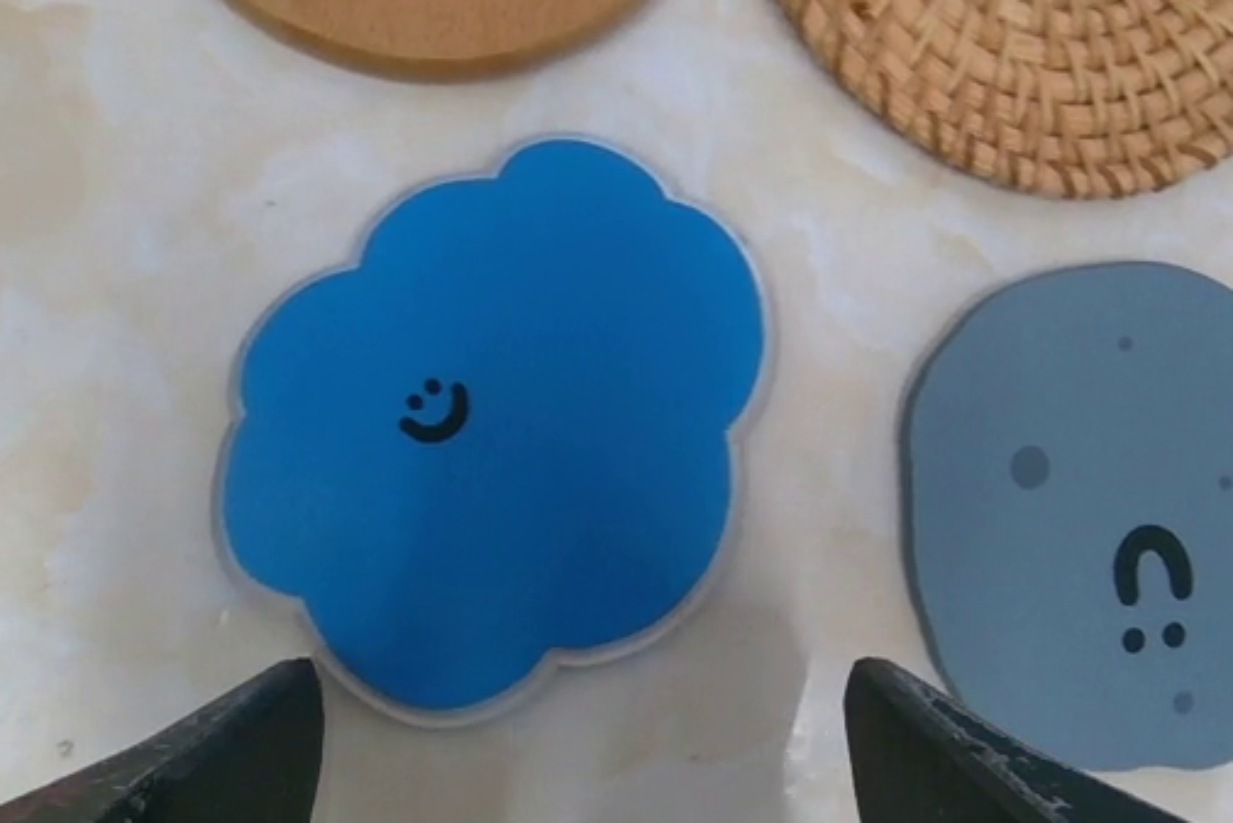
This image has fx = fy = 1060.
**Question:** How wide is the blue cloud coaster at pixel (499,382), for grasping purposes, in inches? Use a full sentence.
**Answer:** The real width of the blue cloud coaster at pixel (499,382) is roughly 3.3 inches.

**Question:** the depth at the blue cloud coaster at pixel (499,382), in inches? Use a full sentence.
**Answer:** The estimated depth of the blue cloud coaster at pixel (499,382) from the camera is 6.1 inches.

